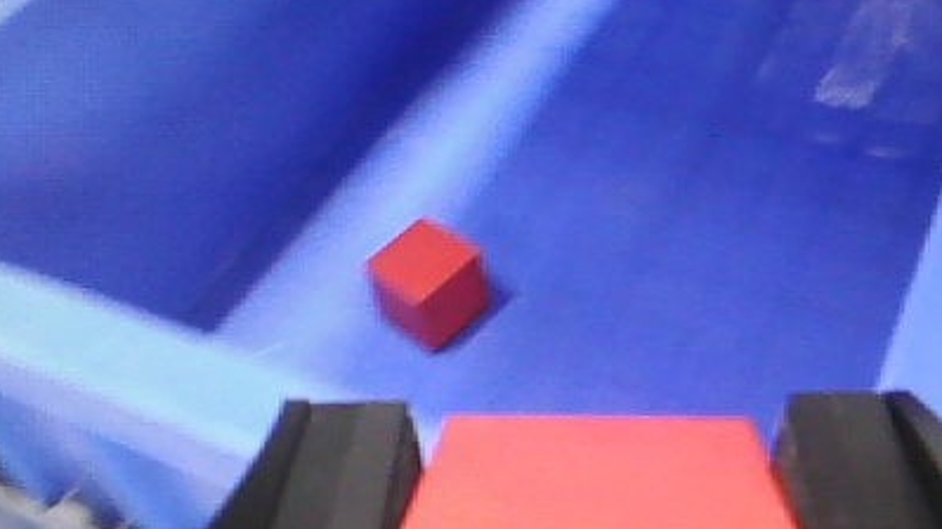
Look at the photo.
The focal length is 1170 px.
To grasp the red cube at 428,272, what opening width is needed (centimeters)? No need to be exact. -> 5
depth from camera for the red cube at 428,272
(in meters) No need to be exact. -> 0.48
